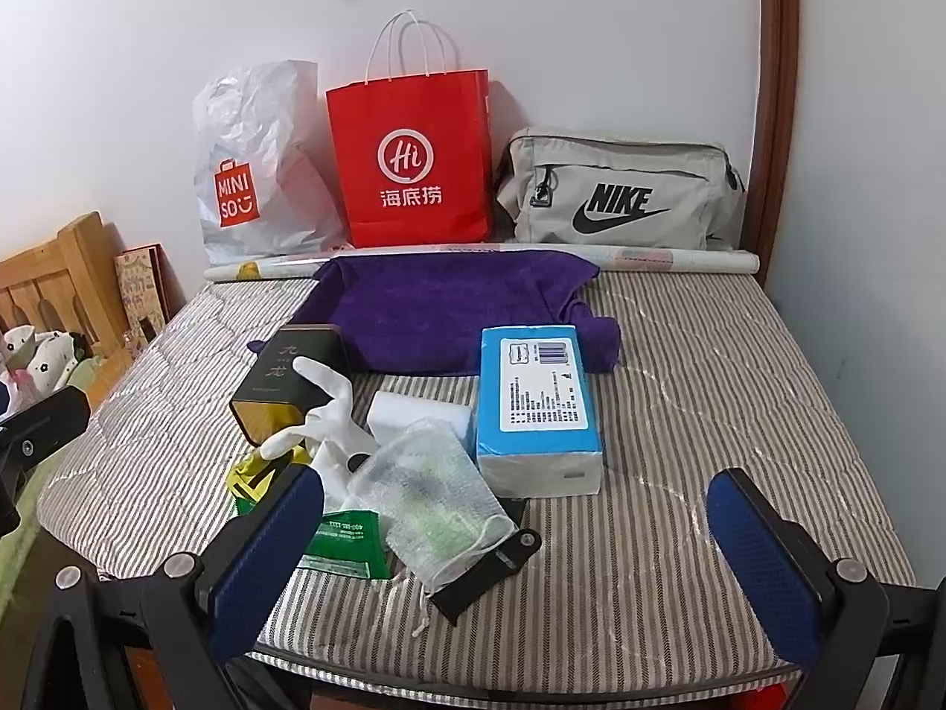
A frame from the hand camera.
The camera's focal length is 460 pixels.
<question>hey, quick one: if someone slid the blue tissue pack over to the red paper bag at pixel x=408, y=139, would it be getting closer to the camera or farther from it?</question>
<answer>farther</answer>
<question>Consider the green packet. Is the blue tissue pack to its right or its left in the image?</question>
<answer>right</answer>
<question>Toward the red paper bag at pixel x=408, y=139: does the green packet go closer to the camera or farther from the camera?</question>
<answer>farther</answer>
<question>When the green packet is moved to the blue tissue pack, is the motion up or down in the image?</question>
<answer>up</answer>
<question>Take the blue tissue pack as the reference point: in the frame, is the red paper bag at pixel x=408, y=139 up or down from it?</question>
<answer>up</answer>
